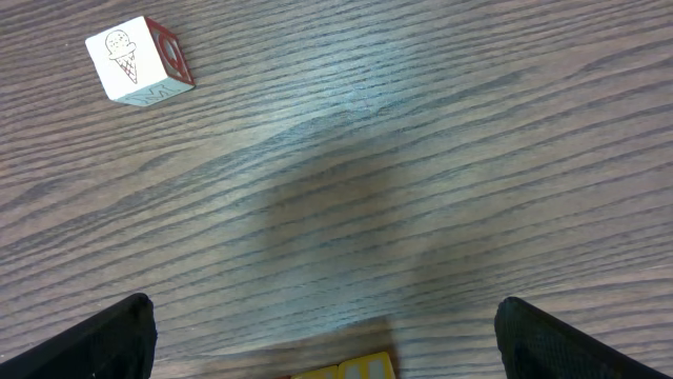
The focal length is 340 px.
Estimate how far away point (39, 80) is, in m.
0.188
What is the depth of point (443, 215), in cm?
18.6
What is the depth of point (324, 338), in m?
0.198
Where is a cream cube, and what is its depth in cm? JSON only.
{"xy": [137, 54], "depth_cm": 15.2}
